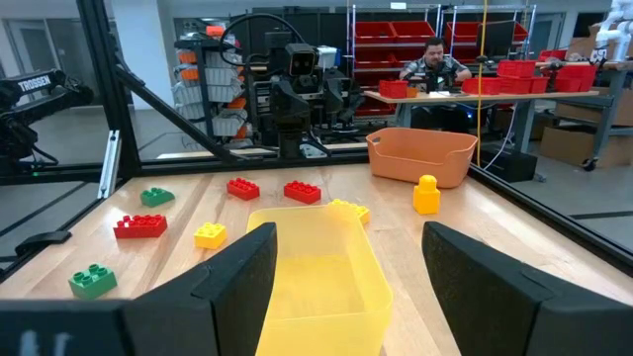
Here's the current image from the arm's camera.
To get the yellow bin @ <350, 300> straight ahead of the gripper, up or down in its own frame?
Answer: Down.
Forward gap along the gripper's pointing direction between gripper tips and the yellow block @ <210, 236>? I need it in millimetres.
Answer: 270 millimetres.
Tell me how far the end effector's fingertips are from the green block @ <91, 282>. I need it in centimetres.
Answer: 35.1 centimetres.
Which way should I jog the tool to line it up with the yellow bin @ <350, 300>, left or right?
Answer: Right.
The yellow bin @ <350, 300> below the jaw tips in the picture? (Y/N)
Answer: Y.
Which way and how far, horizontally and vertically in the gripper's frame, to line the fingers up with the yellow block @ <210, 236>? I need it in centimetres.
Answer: 15.3 centimetres left, then 16.2 centimetres down.
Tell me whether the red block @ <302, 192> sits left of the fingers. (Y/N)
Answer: Y.
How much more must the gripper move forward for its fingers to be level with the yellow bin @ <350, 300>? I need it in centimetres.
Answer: 16.8 centimetres.
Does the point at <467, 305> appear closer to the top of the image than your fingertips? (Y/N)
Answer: N.
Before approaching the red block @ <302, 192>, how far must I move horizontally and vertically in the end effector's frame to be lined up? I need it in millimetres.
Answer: 38 millimetres left, then 159 millimetres down.
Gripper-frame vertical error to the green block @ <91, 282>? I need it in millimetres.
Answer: 165 millimetres down.
